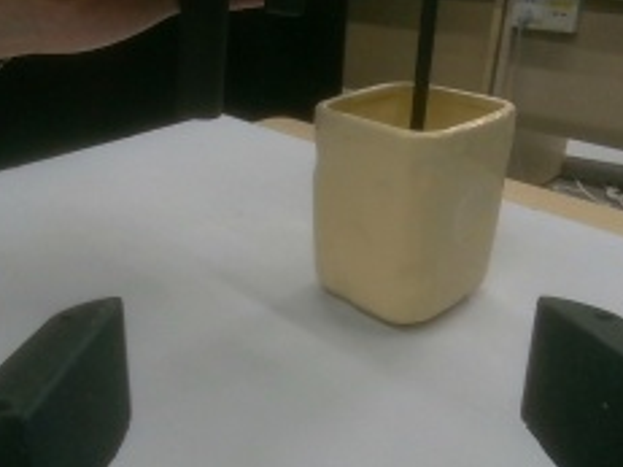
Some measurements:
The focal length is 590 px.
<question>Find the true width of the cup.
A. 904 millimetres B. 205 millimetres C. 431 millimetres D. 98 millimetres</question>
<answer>D</answer>
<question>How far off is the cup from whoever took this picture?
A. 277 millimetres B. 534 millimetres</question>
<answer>A</answer>
